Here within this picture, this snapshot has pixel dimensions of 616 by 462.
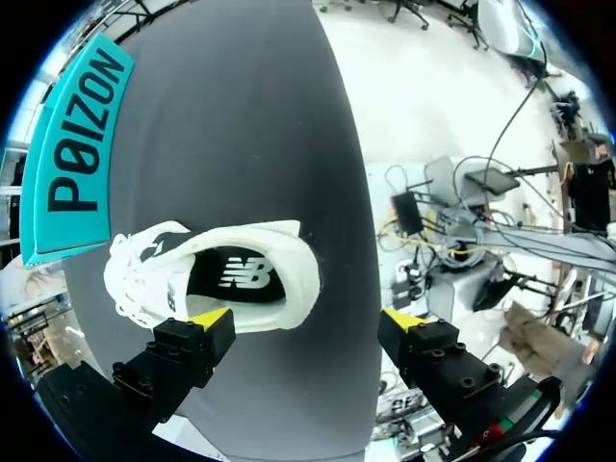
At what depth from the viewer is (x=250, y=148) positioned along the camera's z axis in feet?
0.702

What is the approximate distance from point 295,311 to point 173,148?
9.94 inches

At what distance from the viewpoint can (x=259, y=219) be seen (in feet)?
0.721

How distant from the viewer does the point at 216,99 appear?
0.206 meters

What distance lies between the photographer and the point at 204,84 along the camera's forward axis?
20.3 centimetres

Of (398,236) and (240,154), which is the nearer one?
(240,154)

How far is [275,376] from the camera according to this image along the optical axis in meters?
0.235

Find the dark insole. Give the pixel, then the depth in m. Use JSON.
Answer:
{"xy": [235, 276], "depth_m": 0.179}

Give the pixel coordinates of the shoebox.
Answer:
(77,144)

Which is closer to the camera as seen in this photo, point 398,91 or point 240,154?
point 240,154

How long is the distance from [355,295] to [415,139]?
3.723 ft

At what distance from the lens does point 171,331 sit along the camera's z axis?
60 millimetres

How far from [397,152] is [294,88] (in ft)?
3.143

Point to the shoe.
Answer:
[252,252]

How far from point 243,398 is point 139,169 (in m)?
0.387

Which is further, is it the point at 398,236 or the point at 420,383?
the point at 398,236

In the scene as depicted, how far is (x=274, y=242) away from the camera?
0.140 meters

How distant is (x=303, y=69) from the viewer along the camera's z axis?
208 mm

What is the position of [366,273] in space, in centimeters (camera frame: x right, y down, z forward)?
(6.8, 4.4, 22.9)

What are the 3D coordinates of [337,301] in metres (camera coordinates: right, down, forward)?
(0.034, 0.077, 0.230)
